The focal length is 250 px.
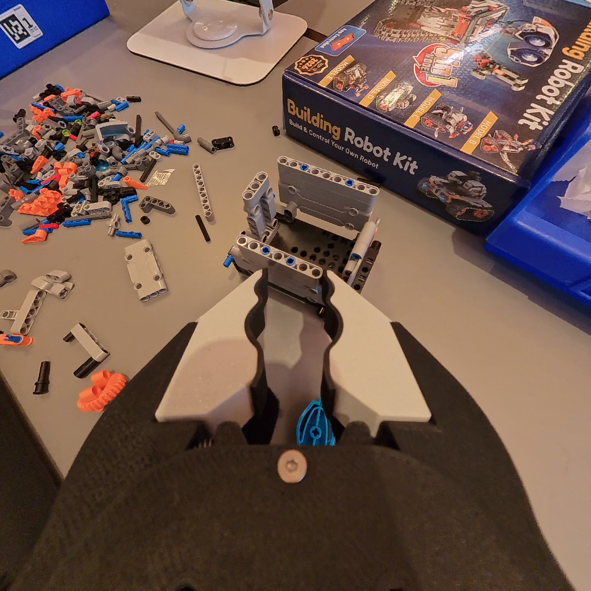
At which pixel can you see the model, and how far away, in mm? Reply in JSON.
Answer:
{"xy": [319, 204], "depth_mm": 177}

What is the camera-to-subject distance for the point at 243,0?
396 mm

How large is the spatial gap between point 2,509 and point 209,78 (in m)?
0.45

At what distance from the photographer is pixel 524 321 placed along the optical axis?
19.4cm

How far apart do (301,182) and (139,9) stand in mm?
512

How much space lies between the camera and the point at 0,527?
0.465 feet

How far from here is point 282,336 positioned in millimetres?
198

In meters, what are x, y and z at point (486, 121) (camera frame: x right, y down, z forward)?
(0.148, -0.134, 0.192)

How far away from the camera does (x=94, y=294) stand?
21.8cm

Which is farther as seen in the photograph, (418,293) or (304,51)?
(304,51)

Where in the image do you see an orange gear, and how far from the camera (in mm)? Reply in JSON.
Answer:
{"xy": [99, 390], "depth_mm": 177}

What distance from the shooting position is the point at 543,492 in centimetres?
15.4

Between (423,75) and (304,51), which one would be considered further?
(304,51)

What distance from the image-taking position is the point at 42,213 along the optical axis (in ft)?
0.81

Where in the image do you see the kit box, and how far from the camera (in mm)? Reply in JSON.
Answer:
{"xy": [448, 96], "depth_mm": 203}

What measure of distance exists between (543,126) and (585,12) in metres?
0.18

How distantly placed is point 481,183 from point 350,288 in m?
0.16

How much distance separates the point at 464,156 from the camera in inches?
7.16

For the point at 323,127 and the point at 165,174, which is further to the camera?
the point at 165,174

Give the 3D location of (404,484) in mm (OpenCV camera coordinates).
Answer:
(21, 36, 47)
